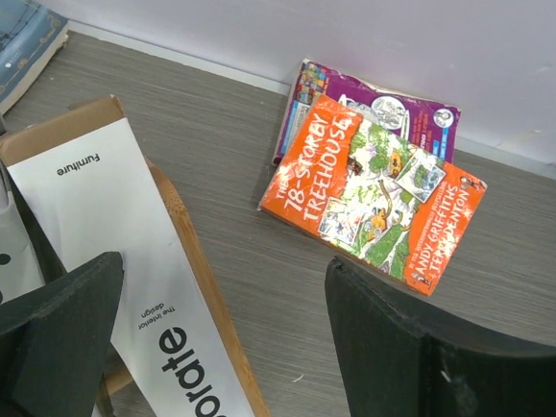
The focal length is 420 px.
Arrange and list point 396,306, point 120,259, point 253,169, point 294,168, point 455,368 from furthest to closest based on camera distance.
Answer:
point 253,169, point 294,168, point 120,259, point 396,306, point 455,368

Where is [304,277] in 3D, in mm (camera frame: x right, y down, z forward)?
(27, 71, 437)

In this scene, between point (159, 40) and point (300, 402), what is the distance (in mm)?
433

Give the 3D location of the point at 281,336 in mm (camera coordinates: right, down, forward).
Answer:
(3, 126, 411)

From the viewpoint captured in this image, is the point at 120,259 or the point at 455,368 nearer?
the point at 455,368

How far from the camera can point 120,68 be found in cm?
46.9

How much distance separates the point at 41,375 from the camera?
8.1 centimetres

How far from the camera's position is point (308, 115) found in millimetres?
428

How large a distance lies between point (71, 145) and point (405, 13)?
0.38m

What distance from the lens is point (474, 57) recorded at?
44.4 cm

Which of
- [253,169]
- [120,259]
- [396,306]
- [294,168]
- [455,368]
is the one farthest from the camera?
[253,169]

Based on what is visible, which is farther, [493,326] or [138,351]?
[493,326]

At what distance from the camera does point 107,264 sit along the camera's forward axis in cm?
12.7

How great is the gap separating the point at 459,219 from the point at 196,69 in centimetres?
33.6

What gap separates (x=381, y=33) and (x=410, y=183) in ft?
0.51

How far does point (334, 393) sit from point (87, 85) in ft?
1.38

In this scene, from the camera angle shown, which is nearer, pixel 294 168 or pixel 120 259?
pixel 120 259

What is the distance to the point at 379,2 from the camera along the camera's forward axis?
1.327 ft

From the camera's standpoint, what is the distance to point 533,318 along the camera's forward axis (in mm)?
483

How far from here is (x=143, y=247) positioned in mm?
153

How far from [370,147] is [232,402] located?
31.6cm

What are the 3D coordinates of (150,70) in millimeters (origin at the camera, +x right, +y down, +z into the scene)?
(-151, -163, 477)

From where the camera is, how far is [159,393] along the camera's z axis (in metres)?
0.17
